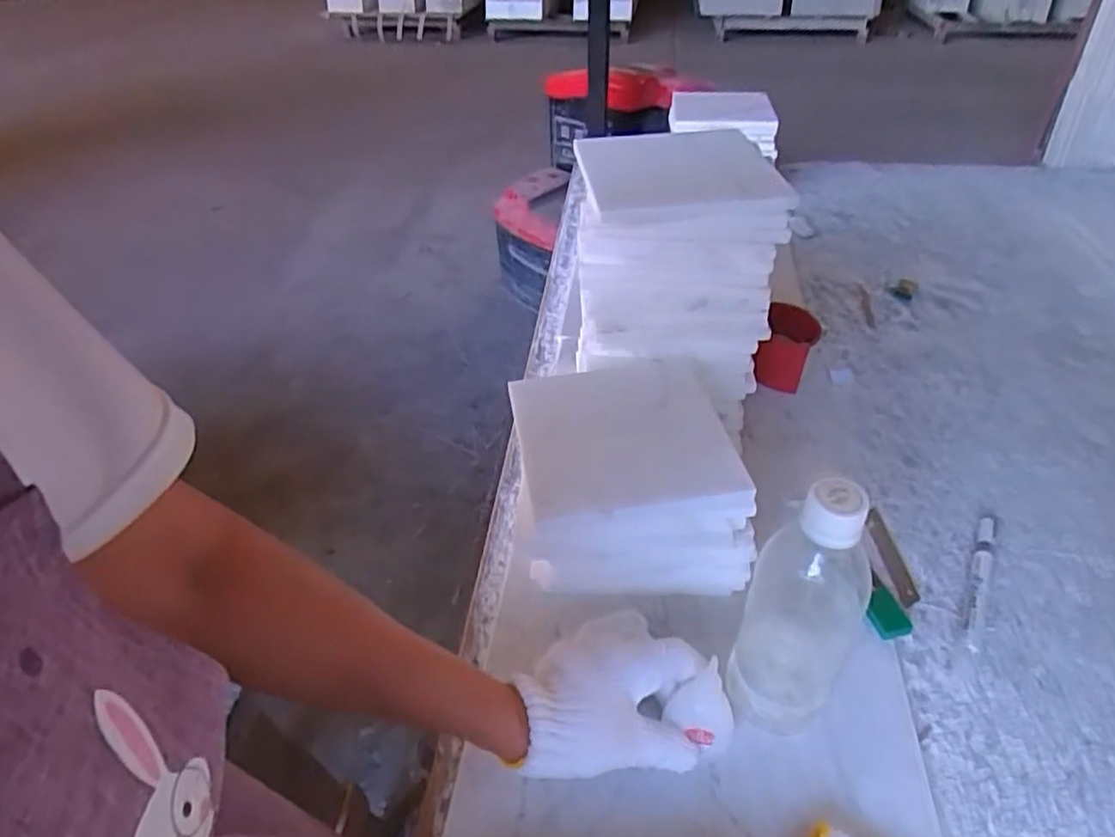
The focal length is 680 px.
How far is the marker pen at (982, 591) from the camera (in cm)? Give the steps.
Opposite edges: (989, 515), (969, 650)
True span parallel to the image plane ≈ 11.3 cm
Span in pixels = sqrt((989 - 969)^2 + (650 - 515)^2) = 136 px
Distance from the camera = focal length * true span / span in pixels = 680 * 11.3 / 136 = 56.5 cm
